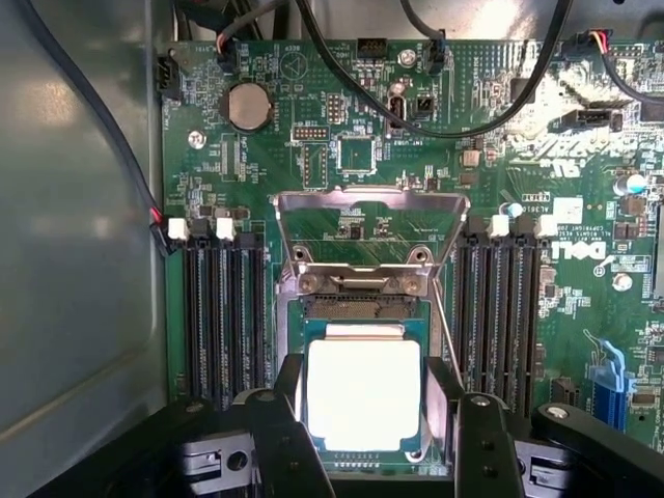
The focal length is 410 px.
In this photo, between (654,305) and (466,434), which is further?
(654,305)

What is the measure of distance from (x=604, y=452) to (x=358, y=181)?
0.135m

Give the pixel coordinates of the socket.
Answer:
[359, 304]

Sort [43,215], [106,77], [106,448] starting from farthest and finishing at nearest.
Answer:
[106,77], [43,215], [106,448]

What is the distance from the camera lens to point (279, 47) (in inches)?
7.25

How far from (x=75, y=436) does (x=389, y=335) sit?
0.111 meters

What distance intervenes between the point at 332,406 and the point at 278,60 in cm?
14.9

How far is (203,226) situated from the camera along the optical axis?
17.2 centimetres

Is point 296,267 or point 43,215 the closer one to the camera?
point 43,215

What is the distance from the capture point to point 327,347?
0.142 m

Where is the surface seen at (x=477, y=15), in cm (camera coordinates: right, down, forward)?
(7.0, -11.4, 19.4)

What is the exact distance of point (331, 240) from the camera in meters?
0.190

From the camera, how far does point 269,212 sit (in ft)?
0.624

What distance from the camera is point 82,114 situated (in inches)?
5.33

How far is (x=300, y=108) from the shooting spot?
0.186 m

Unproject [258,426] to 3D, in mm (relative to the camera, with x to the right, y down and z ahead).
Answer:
(-16, 39, 92)

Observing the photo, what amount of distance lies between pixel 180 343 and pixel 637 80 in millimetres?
242

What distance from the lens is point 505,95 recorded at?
183 millimetres
